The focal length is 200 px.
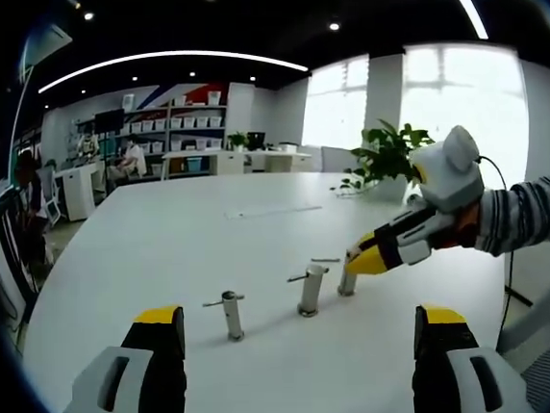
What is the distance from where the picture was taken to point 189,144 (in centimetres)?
461.1

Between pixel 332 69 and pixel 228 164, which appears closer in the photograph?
pixel 228 164

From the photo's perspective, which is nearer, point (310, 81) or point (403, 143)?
point (403, 143)

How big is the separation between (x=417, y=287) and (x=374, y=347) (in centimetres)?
15.7

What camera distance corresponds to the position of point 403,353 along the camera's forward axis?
0.480 feet

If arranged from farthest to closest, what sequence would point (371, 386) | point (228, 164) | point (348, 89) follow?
point (348, 89) > point (228, 164) > point (371, 386)

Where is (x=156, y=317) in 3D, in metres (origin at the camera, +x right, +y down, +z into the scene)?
(-0.062, 0.054, 0.079)

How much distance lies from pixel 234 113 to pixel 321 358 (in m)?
5.689

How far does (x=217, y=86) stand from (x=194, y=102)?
785 mm

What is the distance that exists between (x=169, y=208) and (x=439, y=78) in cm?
310.2

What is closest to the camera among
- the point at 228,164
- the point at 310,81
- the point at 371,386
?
the point at 371,386

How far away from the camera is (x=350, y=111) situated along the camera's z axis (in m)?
3.210

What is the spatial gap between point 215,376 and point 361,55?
421.8 cm

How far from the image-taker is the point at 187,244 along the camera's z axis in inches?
14.41

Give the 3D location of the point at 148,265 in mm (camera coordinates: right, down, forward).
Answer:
(-217, 94, 287)

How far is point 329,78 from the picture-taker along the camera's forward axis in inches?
141.88

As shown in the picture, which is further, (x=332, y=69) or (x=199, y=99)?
(x=199, y=99)

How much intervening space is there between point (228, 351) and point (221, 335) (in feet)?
0.077

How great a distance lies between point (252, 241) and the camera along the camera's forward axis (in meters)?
0.399

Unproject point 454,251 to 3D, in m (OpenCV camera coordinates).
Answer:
(0.458, 0.109, 0.364)

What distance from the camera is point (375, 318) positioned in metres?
0.207

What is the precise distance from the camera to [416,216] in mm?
196

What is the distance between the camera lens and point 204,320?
20.2cm
